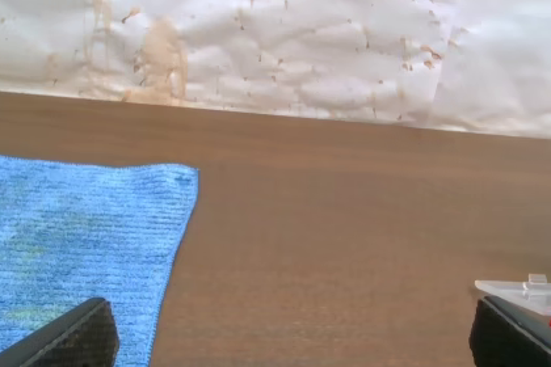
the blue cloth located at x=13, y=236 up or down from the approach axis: Down.
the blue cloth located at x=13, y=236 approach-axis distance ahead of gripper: 19.3 cm.
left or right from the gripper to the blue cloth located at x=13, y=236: Left.
